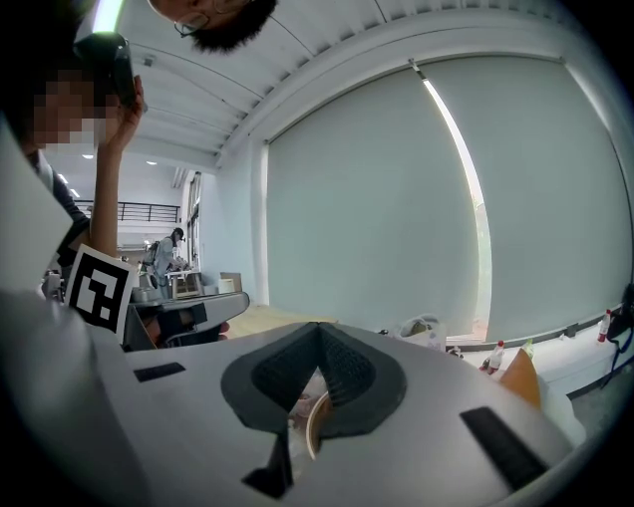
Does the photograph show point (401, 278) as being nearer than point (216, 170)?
Yes

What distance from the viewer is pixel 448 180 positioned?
2.174ft

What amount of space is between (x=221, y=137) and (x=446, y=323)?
316.1 cm

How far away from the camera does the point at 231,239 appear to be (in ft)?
5.510

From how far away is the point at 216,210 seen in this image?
6.610ft

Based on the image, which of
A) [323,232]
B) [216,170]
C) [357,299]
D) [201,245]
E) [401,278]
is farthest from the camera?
[201,245]

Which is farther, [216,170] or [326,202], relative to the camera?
[216,170]

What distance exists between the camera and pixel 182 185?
14.587 feet

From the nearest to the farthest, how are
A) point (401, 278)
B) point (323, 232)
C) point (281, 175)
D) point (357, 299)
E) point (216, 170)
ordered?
1. point (401, 278)
2. point (357, 299)
3. point (323, 232)
4. point (281, 175)
5. point (216, 170)

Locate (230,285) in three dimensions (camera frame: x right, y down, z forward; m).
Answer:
(-0.750, 0.280, 1.195)

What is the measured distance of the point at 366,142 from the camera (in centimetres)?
92.1

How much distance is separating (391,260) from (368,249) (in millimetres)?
168

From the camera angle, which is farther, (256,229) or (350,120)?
(256,229)

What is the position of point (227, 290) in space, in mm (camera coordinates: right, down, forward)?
(-764, 319, 1166)

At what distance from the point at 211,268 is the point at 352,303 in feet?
7.704

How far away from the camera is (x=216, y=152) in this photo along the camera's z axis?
6.298ft

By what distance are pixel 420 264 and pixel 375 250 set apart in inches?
11.62

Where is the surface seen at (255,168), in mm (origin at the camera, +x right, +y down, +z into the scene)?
(-679, -934, 1462)

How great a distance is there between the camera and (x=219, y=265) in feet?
6.505

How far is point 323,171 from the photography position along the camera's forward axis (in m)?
1.142

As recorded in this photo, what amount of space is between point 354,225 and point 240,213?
4.038ft

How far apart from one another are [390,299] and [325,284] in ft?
1.652

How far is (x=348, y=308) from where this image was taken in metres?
1.089
